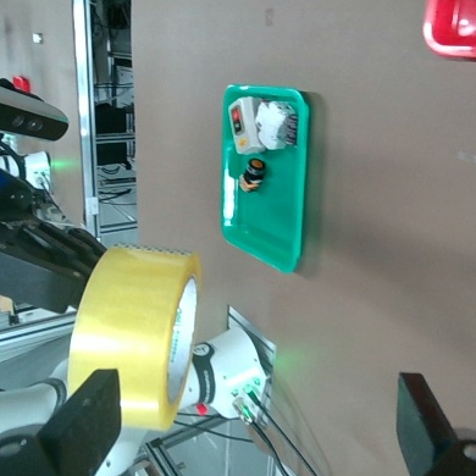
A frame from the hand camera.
How far does the arm still need to advance before the fingertips are even with the tape located at (136, 319)? No need to be exact.
Answer:
~109 mm
Is the tape located at (136, 319) further left than the gripper is? (yes/no)
Answer:
Yes
